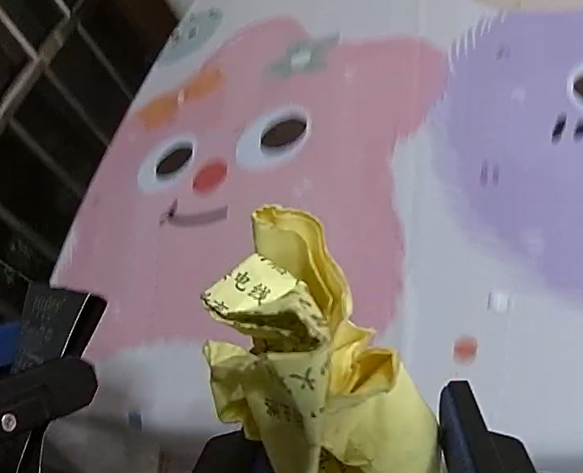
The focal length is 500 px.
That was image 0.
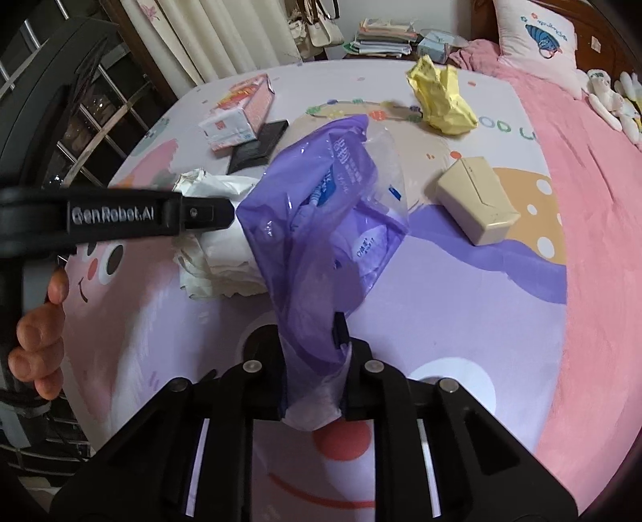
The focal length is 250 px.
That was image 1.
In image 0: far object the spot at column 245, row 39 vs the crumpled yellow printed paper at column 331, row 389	The spot at column 245, row 39.
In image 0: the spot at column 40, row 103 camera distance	74.5 cm.
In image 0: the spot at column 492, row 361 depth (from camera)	23.1 cm.
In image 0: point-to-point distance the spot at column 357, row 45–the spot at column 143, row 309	29.8 cm.
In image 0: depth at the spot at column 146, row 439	31.1 cm.
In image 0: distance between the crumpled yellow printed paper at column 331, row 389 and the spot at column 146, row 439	27.2 cm.
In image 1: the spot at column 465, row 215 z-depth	13.5 cm.
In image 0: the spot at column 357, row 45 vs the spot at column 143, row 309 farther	The spot at column 357, row 45.
